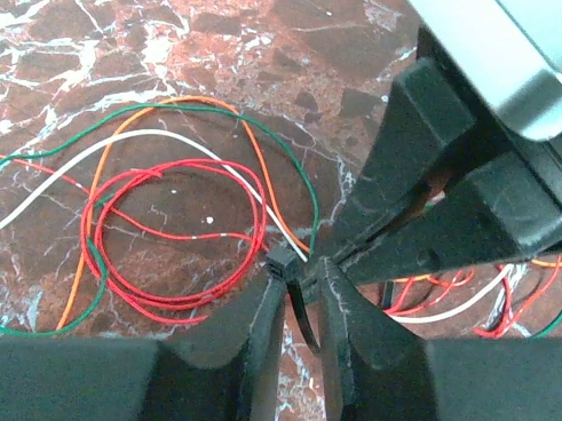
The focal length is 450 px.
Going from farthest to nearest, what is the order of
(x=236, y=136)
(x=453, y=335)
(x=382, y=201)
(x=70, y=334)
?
(x=236, y=136) > (x=453, y=335) > (x=70, y=334) > (x=382, y=201)

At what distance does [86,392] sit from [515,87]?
5.8cm

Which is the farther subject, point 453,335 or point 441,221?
point 453,335

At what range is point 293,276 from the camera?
137 millimetres

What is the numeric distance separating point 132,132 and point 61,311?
0.330 ft

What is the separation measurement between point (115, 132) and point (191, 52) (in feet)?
0.244

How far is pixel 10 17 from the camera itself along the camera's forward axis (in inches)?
10.80

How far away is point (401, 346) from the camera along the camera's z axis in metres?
0.075

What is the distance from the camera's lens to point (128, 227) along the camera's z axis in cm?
22.1

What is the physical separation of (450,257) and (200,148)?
15.8 centimetres

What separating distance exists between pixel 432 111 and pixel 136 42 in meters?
0.229

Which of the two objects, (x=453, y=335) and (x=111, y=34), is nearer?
(x=453, y=335)

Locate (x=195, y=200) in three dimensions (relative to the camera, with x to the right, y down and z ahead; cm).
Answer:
(-4.4, -0.5, 23.2)

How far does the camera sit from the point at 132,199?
0.748 ft

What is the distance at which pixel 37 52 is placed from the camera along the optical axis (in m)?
0.264

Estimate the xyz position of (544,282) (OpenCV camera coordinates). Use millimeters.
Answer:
(143, 39, 235)

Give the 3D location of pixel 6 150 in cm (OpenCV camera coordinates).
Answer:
(-13.9, -3.1, 23.2)

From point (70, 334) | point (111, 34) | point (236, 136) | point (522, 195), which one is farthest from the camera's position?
point (111, 34)

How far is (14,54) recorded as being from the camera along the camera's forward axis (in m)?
0.262

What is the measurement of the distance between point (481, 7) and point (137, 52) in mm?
256

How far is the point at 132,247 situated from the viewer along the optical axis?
0.709 feet

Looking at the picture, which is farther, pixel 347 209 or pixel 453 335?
pixel 453 335

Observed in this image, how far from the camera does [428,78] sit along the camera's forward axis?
103 millimetres
